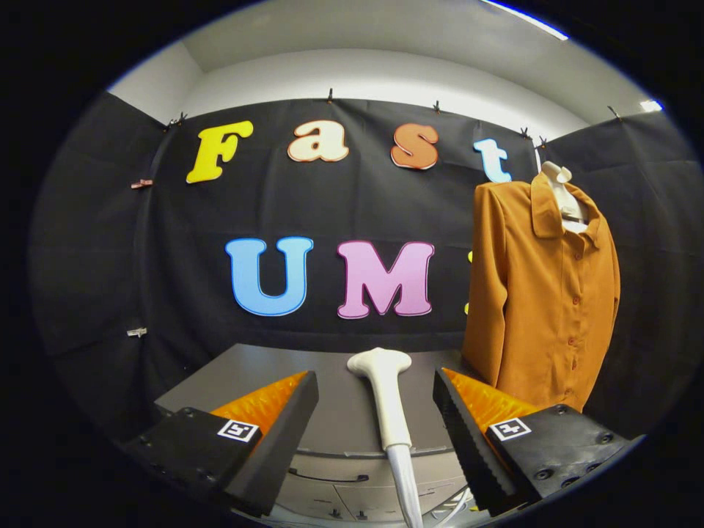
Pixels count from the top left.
Between the white steamer seen at 383,396 and the grey cabinet seen at 343,411, how far is it (inches)? Digits only.
2.8
What distance is there between point 481,129 and the orange-brown shirt seen at 548,293 (inches)? Digits only.
42.8
dist point 257,378 to point 292,216 (inches)? Digits only.
25.0
How far is the grey cabinet seen at 343,411 from where the picture was taken (inches)? Digits only.
12.0
Estimate the distance that separates point 422,97 and point 242,130. I need it in inches. Digits only.
35.1
Depth of the white steamer seen at 383,396 from the viewer (inches)? Digits only.
11.8
